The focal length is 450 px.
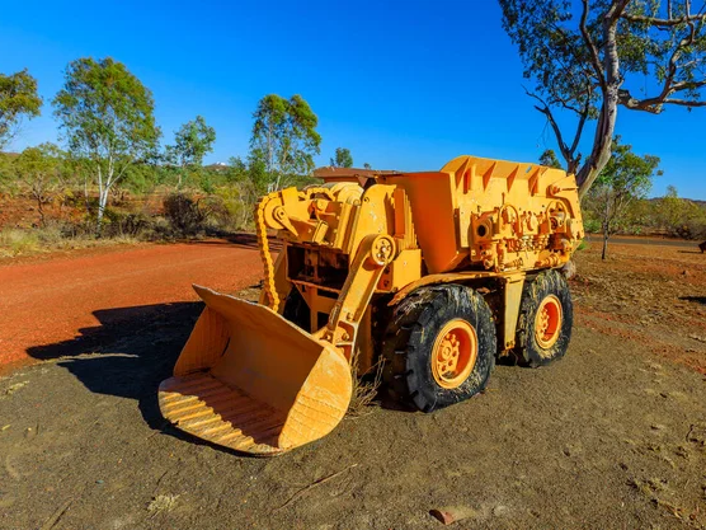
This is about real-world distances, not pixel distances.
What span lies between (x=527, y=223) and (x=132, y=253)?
13741 millimetres

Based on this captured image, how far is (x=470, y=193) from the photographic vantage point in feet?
15.1

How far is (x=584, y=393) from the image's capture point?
4.90 m

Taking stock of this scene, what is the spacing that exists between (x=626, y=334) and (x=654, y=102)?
7368 mm

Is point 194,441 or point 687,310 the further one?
point 687,310

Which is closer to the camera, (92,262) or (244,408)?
(244,408)

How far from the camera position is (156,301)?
884 centimetres

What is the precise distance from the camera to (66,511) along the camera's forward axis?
2778mm

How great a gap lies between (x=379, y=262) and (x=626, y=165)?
16.1 meters

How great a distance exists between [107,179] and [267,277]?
17.3m

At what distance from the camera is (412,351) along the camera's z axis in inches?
155

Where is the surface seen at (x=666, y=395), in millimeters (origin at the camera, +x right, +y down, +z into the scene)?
(3315, 1386, 4862)

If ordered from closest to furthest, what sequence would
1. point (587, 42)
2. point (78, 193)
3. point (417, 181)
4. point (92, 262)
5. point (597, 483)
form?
1. point (597, 483)
2. point (417, 181)
3. point (587, 42)
4. point (92, 262)
5. point (78, 193)

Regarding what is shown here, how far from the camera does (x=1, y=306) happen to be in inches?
312

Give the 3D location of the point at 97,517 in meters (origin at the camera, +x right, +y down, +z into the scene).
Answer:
(-1.57, 1.55, 2.73)

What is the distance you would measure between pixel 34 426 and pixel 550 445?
4.35m

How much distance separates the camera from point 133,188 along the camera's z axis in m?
21.3

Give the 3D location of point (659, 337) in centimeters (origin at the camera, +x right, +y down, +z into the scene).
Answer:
(477, 113, 713)

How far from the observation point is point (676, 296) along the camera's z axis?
34.2ft

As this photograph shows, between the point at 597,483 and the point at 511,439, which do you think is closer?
the point at 597,483

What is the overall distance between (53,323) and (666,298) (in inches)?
480

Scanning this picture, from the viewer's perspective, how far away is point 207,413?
3.87m

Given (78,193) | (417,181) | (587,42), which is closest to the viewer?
(417,181)
